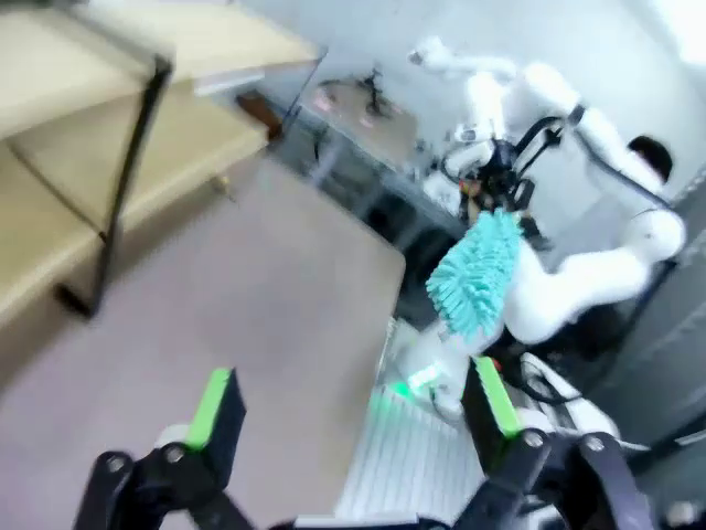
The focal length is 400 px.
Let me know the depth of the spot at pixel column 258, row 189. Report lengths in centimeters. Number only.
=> 80.8
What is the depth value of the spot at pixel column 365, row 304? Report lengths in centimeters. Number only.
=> 77.2
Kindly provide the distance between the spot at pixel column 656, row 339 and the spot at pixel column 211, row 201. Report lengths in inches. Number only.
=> 134.2
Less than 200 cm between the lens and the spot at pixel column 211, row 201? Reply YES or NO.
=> YES
